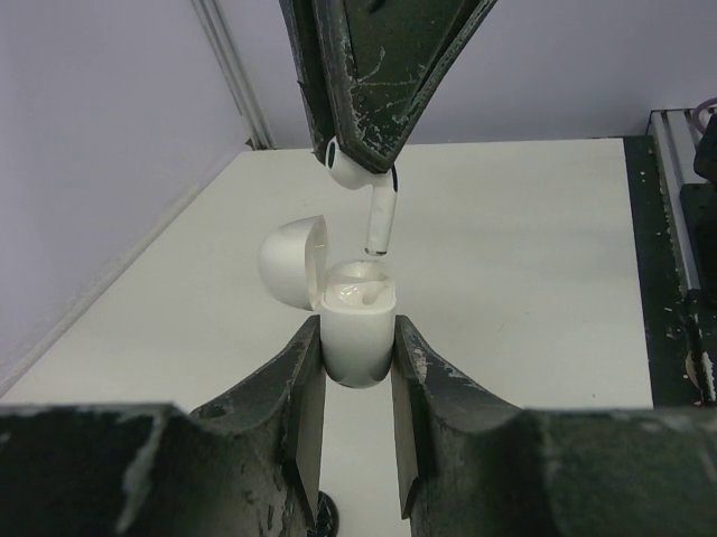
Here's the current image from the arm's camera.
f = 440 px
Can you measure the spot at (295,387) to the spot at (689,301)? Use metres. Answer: 0.466 metres or so.
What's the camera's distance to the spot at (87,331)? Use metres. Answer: That's 0.586 metres.
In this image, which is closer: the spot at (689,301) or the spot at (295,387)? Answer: I'd say the spot at (295,387).
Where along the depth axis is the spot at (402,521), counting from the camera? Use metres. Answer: Close to 0.334 metres.
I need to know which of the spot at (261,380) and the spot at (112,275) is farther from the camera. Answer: It's the spot at (112,275).
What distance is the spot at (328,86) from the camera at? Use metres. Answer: Its depth is about 0.101 metres.
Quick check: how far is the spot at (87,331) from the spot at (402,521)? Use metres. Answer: They're about 0.489 metres apart.
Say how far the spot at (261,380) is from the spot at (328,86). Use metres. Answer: 0.068 metres or so.
